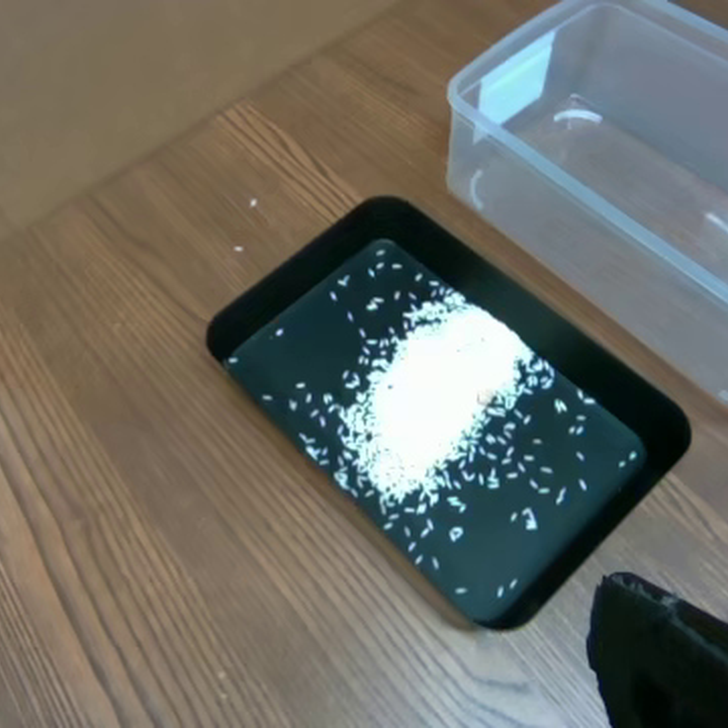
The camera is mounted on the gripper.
<question>Relative to the TCP, is the black tray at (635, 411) off to the right? Reply YES or NO.</question>
<answer>YES</answer>
<question>How much does the wrist need to advance for the fingertips to be even with the black tray?</question>
<answer>roughly 292 millimeters</answer>
